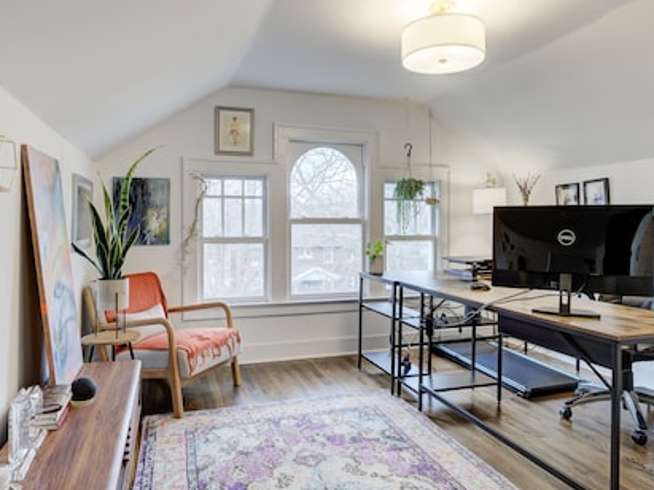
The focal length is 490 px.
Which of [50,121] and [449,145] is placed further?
[449,145]

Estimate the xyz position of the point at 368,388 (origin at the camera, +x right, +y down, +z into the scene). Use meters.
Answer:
(0.31, 1.05, 3.67)

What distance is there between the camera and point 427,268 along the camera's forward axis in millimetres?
4962

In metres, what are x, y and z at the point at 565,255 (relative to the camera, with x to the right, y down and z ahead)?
(1.09, 0.05, 2.25)

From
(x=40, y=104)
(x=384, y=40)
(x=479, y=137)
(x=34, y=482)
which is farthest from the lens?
(x=479, y=137)

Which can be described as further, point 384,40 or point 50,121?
point 384,40

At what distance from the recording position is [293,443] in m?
2.77

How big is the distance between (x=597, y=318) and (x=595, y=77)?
1.85m

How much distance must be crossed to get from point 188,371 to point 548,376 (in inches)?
104

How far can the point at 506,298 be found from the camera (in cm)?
264

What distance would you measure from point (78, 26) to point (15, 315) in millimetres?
1041

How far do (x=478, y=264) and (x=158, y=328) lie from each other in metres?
2.40

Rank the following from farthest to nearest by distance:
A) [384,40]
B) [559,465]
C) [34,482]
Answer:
[384,40]
[559,465]
[34,482]

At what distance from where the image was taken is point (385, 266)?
192 inches

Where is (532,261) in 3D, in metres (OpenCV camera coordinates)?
(0.98, 0.08, 2.35)

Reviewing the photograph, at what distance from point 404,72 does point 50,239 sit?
2757 millimetres

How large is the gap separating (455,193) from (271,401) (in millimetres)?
2773

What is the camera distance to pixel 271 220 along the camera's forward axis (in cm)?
438

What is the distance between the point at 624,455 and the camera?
2658 millimetres

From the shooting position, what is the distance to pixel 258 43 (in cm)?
321

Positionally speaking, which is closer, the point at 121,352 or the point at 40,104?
the point at 40,104

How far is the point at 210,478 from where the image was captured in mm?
2422

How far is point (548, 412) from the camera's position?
3.22 m
